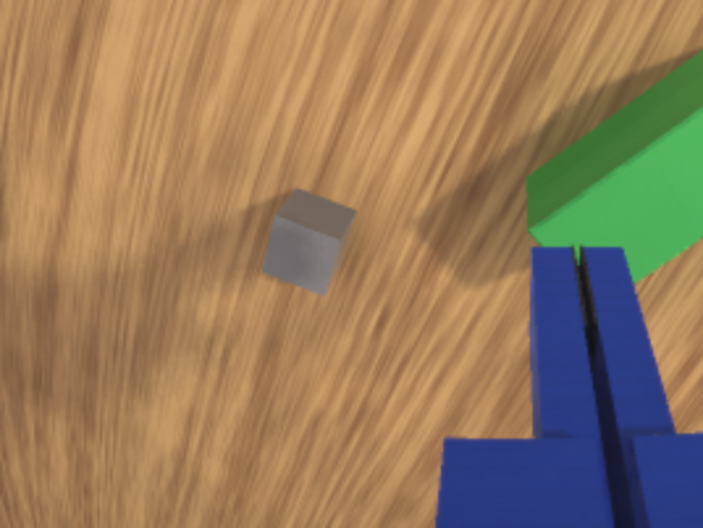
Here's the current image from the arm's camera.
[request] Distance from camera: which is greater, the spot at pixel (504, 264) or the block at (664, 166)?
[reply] spot at pixel (504, 264)
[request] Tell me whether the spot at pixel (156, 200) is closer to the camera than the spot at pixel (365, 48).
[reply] no
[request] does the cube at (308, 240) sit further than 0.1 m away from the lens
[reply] yes
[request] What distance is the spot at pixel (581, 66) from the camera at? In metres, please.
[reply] 0.187
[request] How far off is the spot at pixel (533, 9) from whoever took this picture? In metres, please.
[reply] 0.182
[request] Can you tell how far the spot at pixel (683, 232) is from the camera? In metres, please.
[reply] 0.163
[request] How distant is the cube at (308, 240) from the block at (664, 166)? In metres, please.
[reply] 0.113
